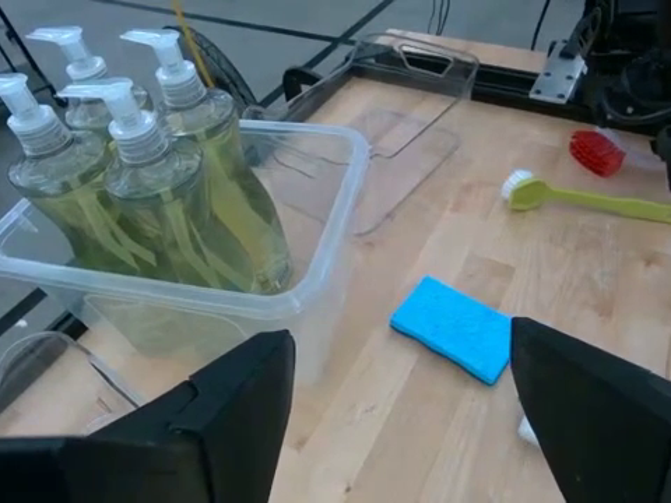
Does the white pump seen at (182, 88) have to move left or right to be centred horizontally in the picture?

right

Looking through the camera, how would the bottle seen at (154, 182) have to move, left/right, up/down and forward/back, to end up at the white pump seen at (182, 88)? Measure in cm. Roughly is fine.

right: 0, up: 7, forward: 3

